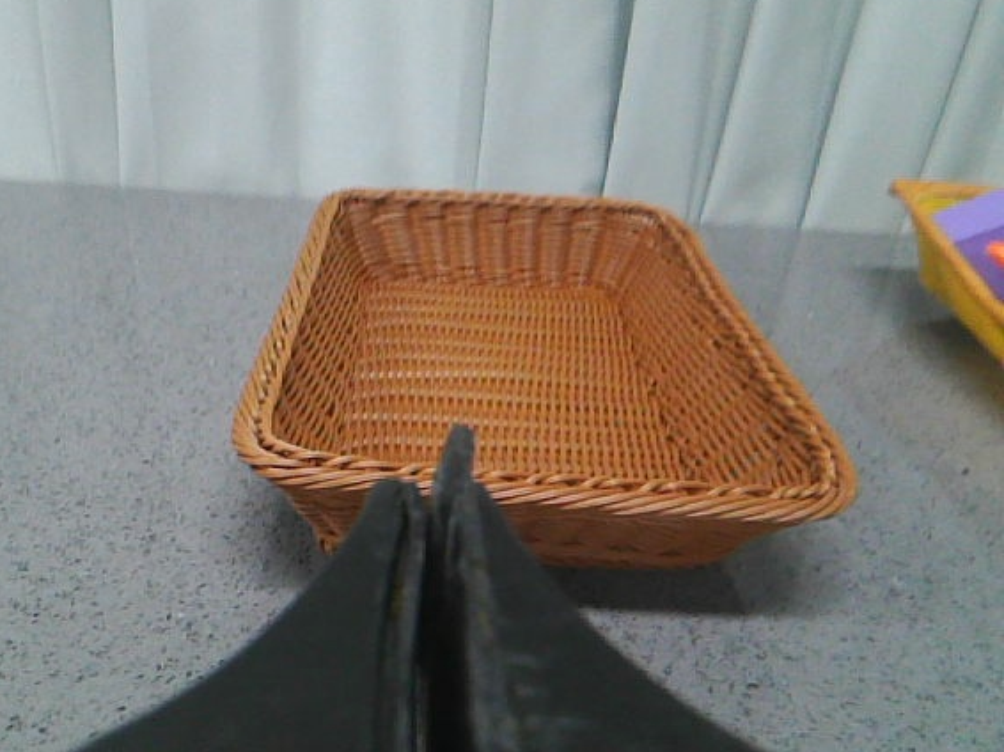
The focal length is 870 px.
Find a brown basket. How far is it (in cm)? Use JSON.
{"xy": [568, 327], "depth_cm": 56.1}
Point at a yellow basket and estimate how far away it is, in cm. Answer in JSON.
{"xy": [951, 279], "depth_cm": 56.0}
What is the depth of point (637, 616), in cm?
35.2
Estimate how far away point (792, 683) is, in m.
0.33
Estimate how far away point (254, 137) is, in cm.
76.4
